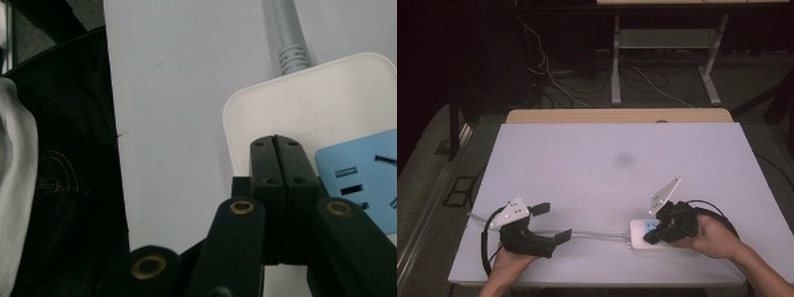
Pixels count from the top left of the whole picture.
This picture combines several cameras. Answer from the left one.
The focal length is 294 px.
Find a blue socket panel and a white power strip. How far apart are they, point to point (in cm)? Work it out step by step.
Blue socket panel: at (380, 179), depth ≈ 10.2 cm
White power strip: at (331, 141), depth ≈ 10.8 cm
Offset across the image ≈ 2.0 cm
Depth offset = 10.8 − 10.2 = 0.6 cm
Total distance = √(offset across the image² + depth offset²) = √(2.0² + 0.6²) = 2.1 cm
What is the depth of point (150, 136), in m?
0.159
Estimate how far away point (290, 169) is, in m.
0.077
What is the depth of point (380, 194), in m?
0.101
